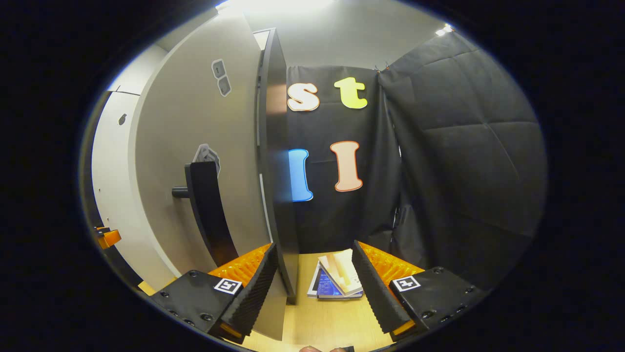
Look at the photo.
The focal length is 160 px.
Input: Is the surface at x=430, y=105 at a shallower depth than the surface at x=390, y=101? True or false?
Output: True.
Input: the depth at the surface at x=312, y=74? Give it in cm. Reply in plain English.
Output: It's 77.0 cm away.
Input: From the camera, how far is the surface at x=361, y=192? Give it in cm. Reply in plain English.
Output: The surface at x=361, y=192 sits about 87.5 cm away.
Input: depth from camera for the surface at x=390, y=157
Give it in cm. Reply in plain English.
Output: Depth: 80.9 cm.
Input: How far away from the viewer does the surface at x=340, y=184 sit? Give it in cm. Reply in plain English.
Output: Maybe 83.7 cm.
